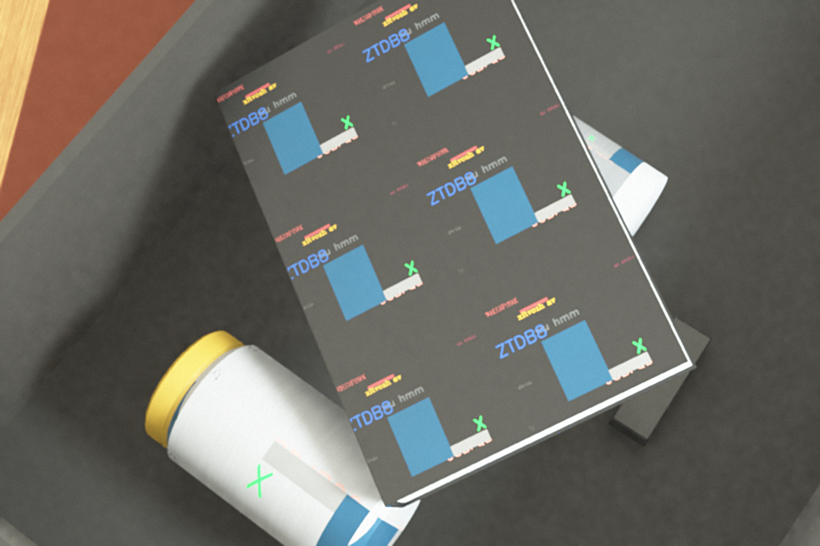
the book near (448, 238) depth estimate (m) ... 0.705
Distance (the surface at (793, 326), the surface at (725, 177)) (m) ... 0.098
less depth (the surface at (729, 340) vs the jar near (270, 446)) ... jar near (270, 446)
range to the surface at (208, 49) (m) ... 0.760
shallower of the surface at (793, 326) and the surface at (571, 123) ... surface at (571, 123)
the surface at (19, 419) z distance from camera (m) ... 0.834
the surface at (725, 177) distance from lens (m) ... 0.877
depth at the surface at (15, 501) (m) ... 0.819
